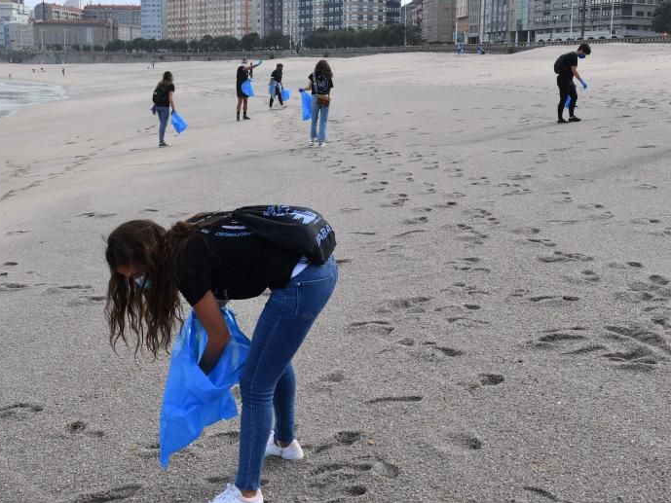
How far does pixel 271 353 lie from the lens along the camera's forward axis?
2.75 meters

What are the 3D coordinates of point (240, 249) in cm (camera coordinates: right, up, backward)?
(-32, 1, -258)

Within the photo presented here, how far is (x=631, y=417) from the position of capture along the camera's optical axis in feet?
10.8

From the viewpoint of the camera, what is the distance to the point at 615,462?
2.98 metres

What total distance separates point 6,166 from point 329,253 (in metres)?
12.5

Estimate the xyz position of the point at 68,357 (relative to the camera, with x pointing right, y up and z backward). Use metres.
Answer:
(-1.52, -0.61, -4.51)

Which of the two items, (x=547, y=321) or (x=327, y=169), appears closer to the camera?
(x=547, y=321)

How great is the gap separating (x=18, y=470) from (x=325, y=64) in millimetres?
9761

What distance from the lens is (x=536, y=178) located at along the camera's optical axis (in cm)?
853

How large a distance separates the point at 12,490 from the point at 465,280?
3.13m

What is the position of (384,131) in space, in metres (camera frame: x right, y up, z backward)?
(0.90, 2.20, -13.94)

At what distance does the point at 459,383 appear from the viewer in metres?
3.78

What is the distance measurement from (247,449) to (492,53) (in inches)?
2718

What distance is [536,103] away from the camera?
16.5 meters

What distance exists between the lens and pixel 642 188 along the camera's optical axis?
7704 millimetres

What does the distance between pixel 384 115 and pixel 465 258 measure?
1151 centimetres

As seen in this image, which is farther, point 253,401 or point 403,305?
point 403,305

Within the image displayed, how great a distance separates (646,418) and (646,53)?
37.3 m

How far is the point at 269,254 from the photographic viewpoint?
2612mm

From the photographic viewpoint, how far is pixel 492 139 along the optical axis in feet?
38.2

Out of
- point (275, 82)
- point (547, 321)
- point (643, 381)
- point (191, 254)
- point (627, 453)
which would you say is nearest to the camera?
point (191, 254)

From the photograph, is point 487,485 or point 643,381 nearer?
point 487,485

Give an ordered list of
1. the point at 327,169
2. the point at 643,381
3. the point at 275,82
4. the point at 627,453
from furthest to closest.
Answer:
the point at 275,82 → the point at 327,169 → the point at 643,381 → the point at 627,453
